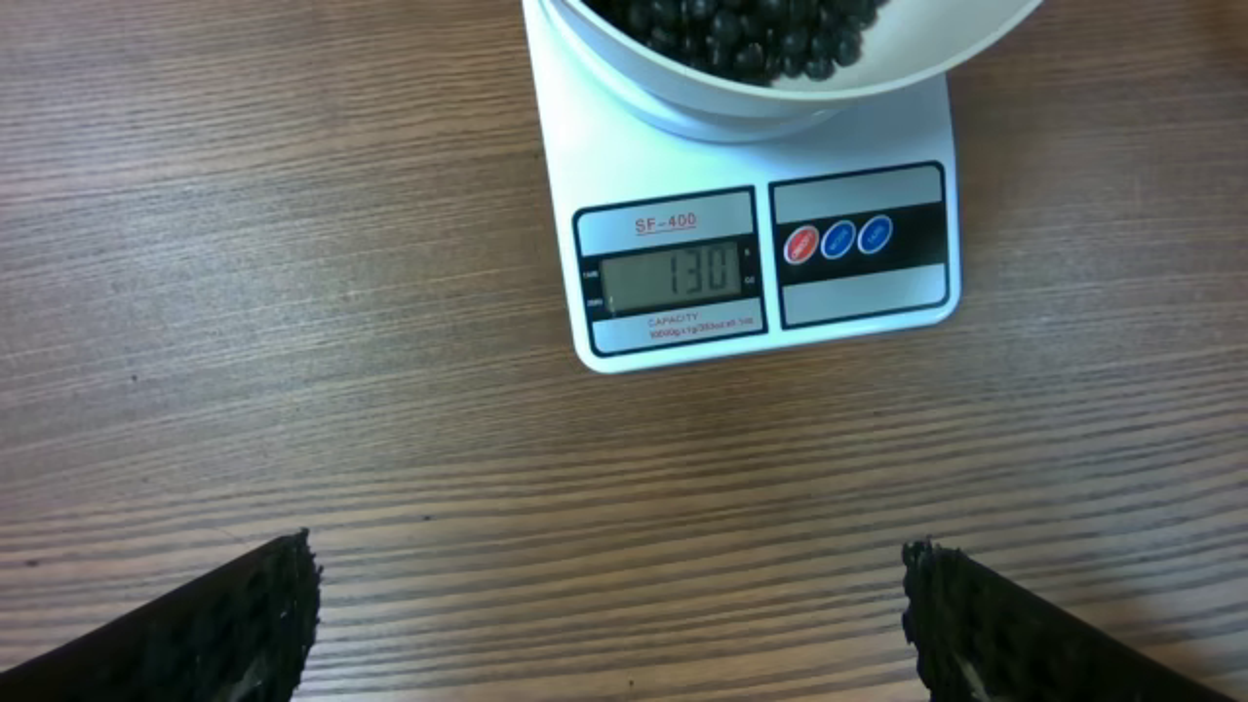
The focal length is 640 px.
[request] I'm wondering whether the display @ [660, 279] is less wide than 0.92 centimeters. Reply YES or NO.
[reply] NO
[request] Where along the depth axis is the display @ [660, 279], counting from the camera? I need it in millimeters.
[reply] I'd estimate 237 millimeters.
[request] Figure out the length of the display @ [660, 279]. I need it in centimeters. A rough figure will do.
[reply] 5 centimeters, roughly.
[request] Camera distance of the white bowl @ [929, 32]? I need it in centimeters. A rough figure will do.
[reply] Close to 19 centimeters.
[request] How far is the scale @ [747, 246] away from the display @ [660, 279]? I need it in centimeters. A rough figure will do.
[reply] My estimate is 4 centimeters.
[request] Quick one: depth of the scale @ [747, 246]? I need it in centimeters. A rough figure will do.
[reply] 24 centimeters, roughly.
